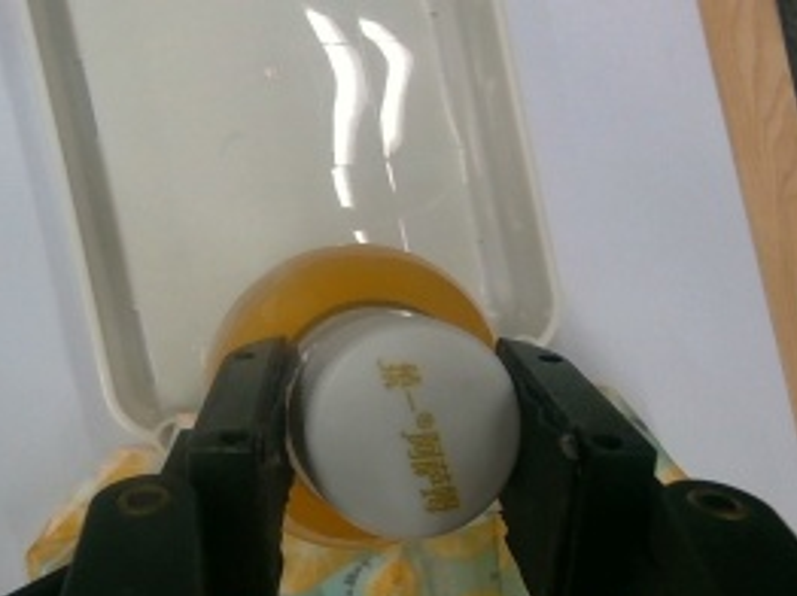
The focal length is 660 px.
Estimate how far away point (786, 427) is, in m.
0.373
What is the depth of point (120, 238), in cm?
29.9
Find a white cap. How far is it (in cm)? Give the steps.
Position in the image: (403, 405)
Edges: (290, 424), (518, 424)
Size in the image = 518 - 290 = 228 px
Actual size ≈ 3.2 cm
Distance = focal length * actual size / size in the image = 660 * 3.2 / 228 = 9.3 cm
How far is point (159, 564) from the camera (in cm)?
6.1
